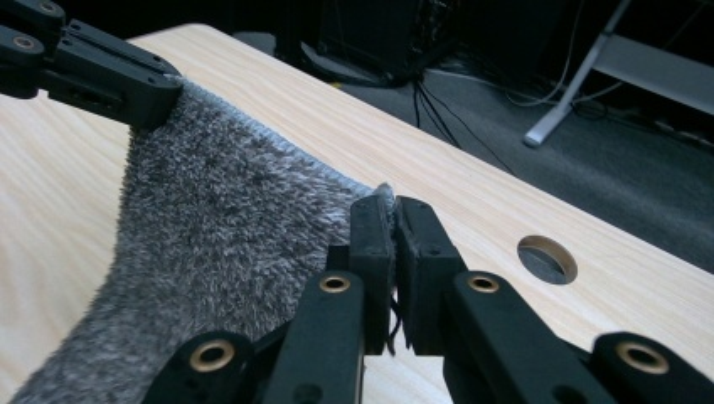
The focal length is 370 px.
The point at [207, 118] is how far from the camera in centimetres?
14.3
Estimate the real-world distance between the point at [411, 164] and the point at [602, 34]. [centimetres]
158.9
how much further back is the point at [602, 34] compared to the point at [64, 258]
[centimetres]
122.6
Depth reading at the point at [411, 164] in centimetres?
36.8
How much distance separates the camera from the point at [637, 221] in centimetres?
133.8
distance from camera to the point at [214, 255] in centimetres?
13.1
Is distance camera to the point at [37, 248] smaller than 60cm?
yes
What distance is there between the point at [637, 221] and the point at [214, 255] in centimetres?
162.5
